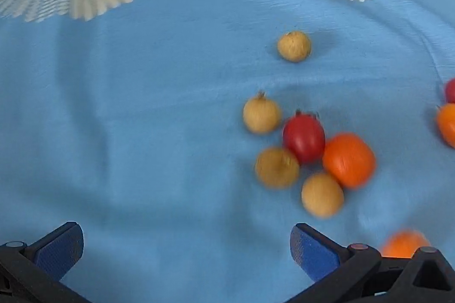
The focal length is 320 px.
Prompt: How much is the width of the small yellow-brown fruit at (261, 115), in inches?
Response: 1.0 inches

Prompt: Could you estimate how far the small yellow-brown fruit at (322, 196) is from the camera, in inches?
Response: 7.2 inches

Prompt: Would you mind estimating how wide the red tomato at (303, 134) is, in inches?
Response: 1.3 inches

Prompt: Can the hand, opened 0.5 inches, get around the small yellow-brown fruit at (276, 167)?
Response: nope

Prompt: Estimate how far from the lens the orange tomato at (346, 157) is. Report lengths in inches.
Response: 7.1 inches

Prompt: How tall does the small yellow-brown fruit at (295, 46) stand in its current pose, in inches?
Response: 0.8 inches

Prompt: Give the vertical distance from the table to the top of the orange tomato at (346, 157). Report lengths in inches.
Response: 1.1 inches

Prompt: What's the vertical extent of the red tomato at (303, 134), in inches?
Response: 0.8 inches

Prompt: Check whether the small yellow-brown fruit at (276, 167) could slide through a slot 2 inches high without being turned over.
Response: yep

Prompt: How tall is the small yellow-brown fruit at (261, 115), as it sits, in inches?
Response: 0.6 inches

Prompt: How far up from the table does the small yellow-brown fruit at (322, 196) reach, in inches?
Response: 0.7 inches

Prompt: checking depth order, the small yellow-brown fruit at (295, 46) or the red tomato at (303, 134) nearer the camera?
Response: the red tomato

